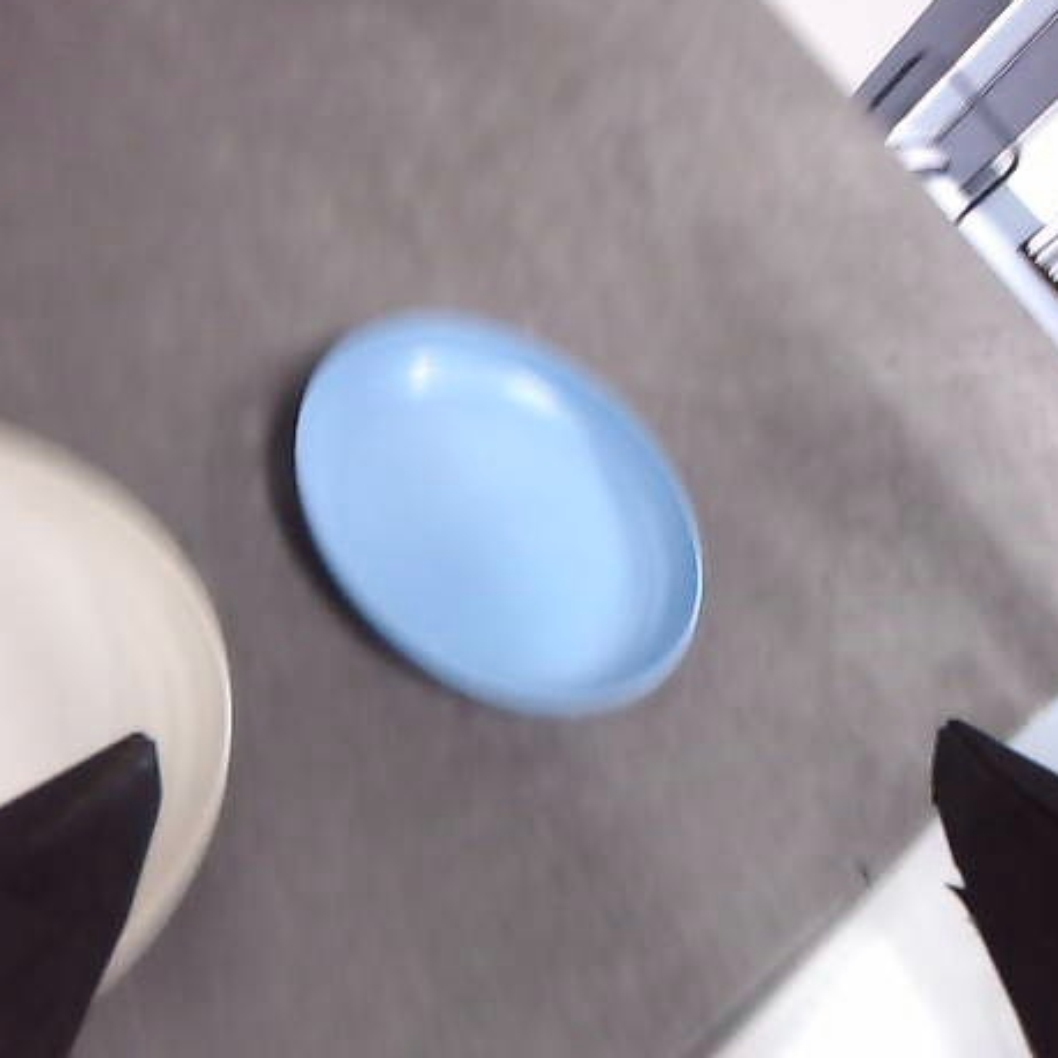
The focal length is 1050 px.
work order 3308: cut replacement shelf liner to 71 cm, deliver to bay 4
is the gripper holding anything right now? no, it's not holding anything
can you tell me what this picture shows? a blue plate sits on a gray surface between two black gripper fingers, with part of a cream-colored dish at the left and some metallic equipment in the top right corner.
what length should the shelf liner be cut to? the shelf liner should be cut to 71 cm.
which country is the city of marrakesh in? marrakesh is in morocco.
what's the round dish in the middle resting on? it's sitting on a gray surface.
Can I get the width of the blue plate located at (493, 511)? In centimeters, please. 20
